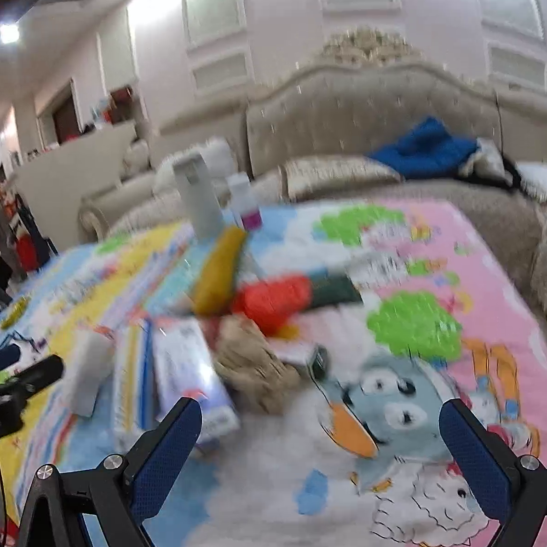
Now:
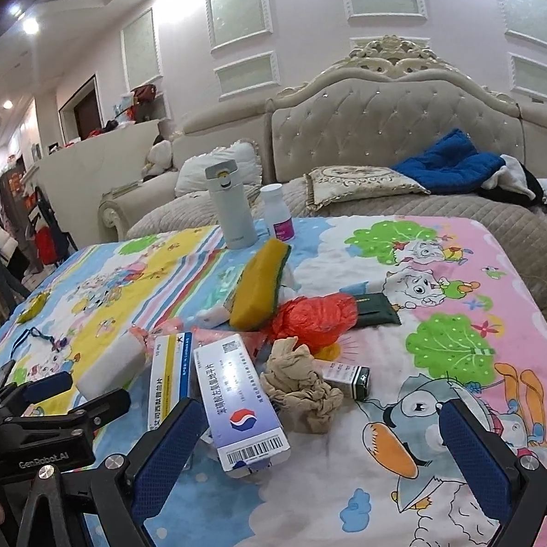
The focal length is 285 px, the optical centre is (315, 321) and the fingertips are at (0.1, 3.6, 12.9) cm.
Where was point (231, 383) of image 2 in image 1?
[186, 367]
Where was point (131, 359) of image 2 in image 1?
[101, 354]
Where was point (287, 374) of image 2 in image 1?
[239, 355]
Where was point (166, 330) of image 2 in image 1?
[134, 323]
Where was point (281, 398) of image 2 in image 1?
[235, 379]
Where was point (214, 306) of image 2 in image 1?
[179, 297]
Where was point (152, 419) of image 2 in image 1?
[117, 407]
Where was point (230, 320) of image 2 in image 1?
[194, 309]
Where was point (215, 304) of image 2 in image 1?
[180, 295]
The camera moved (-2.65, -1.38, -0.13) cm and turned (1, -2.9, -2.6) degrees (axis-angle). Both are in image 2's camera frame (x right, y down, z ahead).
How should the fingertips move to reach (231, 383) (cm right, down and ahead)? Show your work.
In image 1: (186, 367)
Lens distortion: too large to triangulate
Estimated depth ≈ 20.5 cm
Right of the camera ≈ -6.4 cm
Down from the camera ≈ 4.7 cm
From the fingertips = (right, down, depth) − fingertips = (-6.4, 4.7, 20.5) − (0.1, 3.6, 12.9) = (-6.5, 1.1, 7.6) cm
Between the fingers? no
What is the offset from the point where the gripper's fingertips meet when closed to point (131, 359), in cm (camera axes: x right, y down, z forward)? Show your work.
In image 1: (101, 354)
Lens distortion: too large to triangulate
Estimated depth ≈ 24.6 cm
Right of the camera ≈ -18.9 cm
Down from the camera ≈ 3.9 cm
From the fingertips = (right, down, depth) − fingertips = (-18.9, 3.9, 24.6) − (0.1, 3.6, 12.9) = (-19.0, 0.3, 11.7) cm
Between the fingers? no
